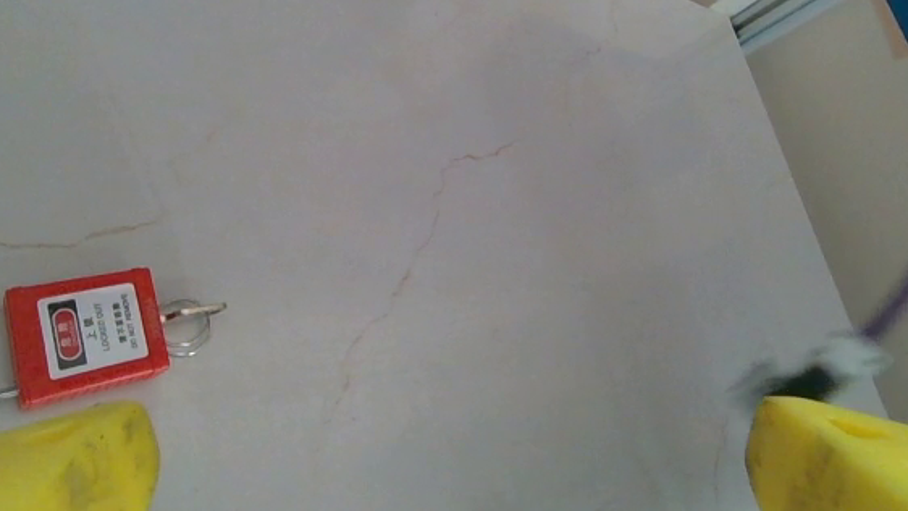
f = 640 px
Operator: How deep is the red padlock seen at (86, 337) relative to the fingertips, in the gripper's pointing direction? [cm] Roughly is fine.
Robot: roughly 10 centimeters
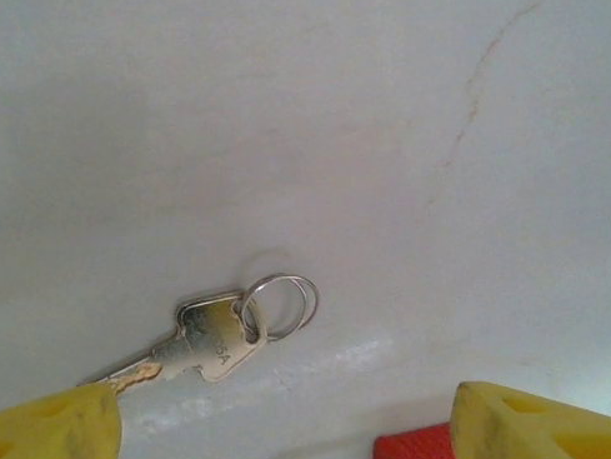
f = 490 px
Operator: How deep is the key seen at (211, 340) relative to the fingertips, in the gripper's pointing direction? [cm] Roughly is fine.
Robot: roughly 4 centimeters
